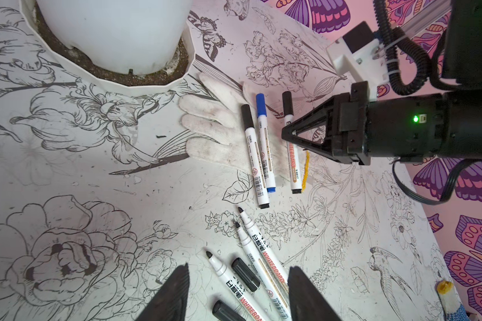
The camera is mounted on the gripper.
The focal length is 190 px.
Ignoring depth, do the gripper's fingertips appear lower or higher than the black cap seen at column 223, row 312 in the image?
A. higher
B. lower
A
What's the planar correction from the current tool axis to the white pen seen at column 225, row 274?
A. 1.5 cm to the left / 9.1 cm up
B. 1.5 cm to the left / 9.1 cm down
B
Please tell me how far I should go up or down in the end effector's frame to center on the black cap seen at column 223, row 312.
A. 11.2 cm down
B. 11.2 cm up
A
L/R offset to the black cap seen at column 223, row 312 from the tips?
1.6 cm to the left
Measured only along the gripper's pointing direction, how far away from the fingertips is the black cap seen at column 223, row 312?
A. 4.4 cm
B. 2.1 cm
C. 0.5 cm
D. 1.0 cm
A
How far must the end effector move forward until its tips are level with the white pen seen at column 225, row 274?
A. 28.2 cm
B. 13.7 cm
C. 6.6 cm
C
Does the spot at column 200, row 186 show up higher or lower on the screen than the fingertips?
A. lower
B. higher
B
